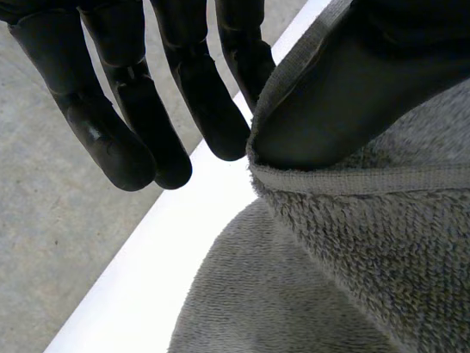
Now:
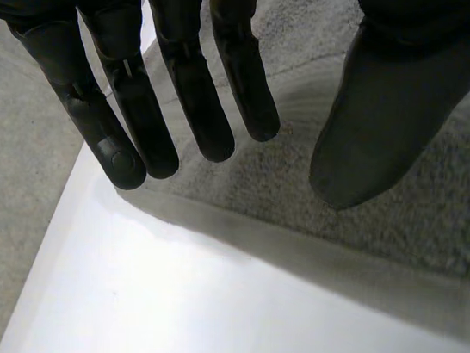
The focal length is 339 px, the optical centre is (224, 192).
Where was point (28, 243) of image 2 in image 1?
[72, 296]
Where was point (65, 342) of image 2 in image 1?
out of view
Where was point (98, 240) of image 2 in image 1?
[137, 330]
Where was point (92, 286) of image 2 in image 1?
out of view
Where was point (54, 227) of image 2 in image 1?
[98, 289]
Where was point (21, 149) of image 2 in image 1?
[92, 210]
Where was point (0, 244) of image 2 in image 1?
[48, 291]
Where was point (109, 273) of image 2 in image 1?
out of view
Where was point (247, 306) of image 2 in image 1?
out of view
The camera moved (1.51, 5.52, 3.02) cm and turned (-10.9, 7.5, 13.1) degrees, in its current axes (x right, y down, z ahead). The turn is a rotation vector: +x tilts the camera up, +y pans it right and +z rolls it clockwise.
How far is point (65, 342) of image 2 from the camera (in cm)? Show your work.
In image 1: out of view, so can't triangulate
Depth ≈ 31.9 cm
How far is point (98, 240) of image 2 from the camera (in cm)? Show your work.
In image 1: (137, 330)
Lens distortion: small
Corrected for the turn = (137, 330) rotated by (10.9, -7.5, -13.1) degrees = (121, 284)
Shift in y = 284 - 240 = 44 px
Pixels from centre = 284 - 192 = 92 px
Depth = (focal length * move down - pixels from centre * move ahead) / shift = (339 * 5.52 - 92 * 3.02) / 44 = (1871.28 - 277.84) / 44 = 1593.44 / 44 = 36.2 cm
